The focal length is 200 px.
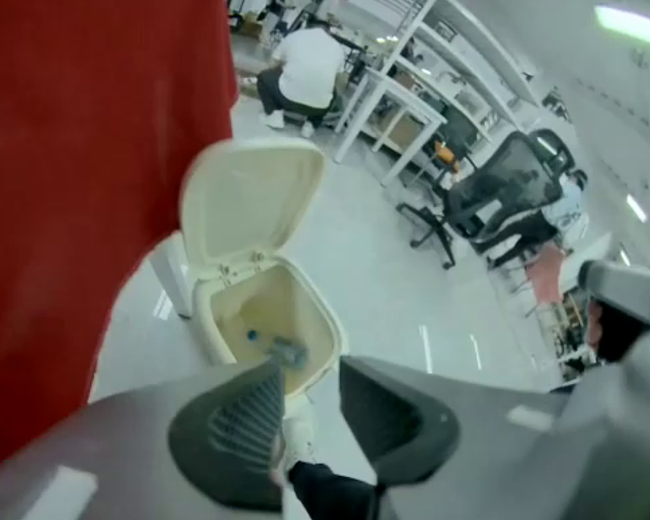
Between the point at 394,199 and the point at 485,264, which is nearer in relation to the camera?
the point at 394,199

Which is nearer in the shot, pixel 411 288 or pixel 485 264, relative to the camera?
pixel 411 288

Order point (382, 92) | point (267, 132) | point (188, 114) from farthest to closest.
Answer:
point (267, 132), point (382, 92), point (188, 114)

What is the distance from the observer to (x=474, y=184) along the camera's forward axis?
1082 millimetres

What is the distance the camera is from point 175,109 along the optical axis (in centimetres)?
10.9

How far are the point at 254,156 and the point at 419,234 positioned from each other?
171.0cm

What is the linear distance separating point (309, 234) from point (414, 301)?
73.9cm

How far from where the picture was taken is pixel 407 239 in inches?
58.66

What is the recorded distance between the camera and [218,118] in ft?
0.494

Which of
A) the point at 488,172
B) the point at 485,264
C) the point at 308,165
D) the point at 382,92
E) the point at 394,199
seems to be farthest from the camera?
the point at 485,264

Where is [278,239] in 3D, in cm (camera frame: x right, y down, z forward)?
(-8.4, -3.7, 35.8)

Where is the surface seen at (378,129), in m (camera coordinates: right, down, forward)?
(0.677, -1.604, 2.217)

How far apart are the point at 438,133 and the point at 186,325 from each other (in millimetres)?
2528

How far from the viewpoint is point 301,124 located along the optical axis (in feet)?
5.707

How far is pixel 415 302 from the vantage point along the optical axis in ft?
3.818

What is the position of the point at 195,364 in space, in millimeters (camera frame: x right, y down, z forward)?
(-408, 340, 530)

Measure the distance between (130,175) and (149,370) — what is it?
662 mm

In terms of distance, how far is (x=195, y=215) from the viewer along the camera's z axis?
7.16 inches

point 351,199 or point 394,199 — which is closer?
point 351,199

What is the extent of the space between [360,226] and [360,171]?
2.437ft

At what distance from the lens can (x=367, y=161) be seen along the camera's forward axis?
1934 millimetres

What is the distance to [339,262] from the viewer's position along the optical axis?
3.386ft

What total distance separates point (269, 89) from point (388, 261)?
4.994ft
